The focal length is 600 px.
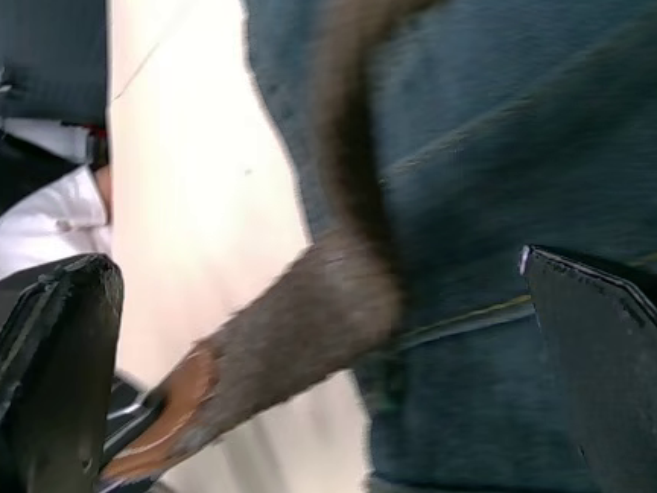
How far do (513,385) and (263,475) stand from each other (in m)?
0.17

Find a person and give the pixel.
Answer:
(35, 233)

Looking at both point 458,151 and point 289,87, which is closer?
point 458,151

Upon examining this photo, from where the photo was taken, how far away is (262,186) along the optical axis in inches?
11.56

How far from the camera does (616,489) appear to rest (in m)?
0.08

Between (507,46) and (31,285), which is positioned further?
(507,46)

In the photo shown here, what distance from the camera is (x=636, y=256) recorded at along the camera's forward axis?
0.10 meters

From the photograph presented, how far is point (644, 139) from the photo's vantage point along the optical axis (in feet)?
0.34

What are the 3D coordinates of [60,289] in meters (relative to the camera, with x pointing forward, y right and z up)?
(0.075, -0.034, -0.006)

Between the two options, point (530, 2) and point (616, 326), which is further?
point (530, 2)

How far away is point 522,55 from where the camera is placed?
0.395ft

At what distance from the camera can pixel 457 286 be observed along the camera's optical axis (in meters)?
0.15

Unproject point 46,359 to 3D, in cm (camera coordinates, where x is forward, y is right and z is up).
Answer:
(6.4, -3.1, -1.2)

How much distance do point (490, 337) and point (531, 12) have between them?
0.07 m

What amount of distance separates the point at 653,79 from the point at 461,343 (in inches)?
2.93

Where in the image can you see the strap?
[294, 326]

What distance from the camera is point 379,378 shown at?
0.18 metres

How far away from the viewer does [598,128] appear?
109mm

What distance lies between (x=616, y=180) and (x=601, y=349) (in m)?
0.04
